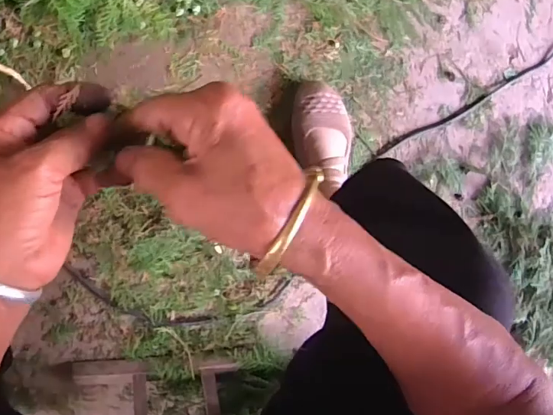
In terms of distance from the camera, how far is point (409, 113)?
30.35 inches

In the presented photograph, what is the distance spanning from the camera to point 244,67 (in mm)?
678

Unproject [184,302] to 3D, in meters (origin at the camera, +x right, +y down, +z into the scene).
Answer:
(-0.136, 0.147, 0.713)

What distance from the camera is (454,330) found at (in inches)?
9.80

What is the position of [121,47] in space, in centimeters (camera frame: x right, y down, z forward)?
(-21.7, -23.0, 62.1)

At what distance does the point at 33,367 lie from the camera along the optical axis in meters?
0.67

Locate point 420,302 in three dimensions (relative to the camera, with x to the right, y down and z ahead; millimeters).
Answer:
(80, 51, 243)

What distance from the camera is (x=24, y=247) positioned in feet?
0.68

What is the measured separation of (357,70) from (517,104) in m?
0.38

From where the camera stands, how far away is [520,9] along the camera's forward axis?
81.9 centimetres

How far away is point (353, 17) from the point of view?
0.71m

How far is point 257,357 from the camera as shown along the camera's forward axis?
0.73 m

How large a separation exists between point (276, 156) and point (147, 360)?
1.908ft

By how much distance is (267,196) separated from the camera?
8.47 inches
